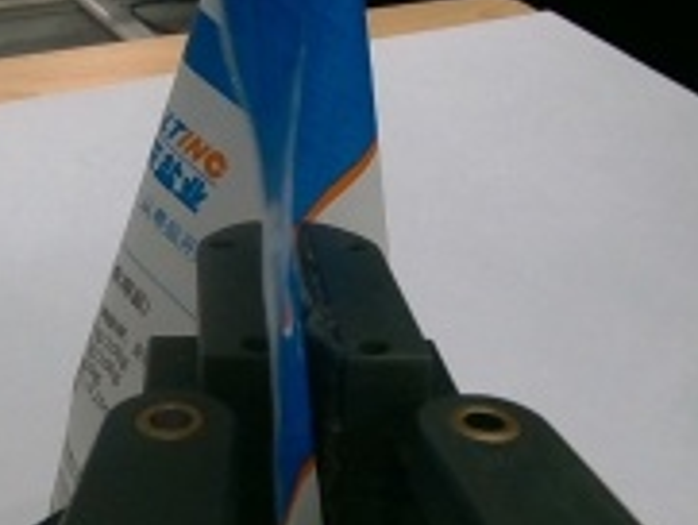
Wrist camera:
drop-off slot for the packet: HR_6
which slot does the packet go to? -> HR_6
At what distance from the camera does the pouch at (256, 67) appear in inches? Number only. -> 3.0
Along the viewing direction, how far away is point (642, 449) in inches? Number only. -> 12.1
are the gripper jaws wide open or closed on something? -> They're closed, pinching the edge of a printed packet.
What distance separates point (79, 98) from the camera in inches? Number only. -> 14.6
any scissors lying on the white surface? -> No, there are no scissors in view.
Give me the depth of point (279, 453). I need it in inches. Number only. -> 3.2
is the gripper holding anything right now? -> yes, it is
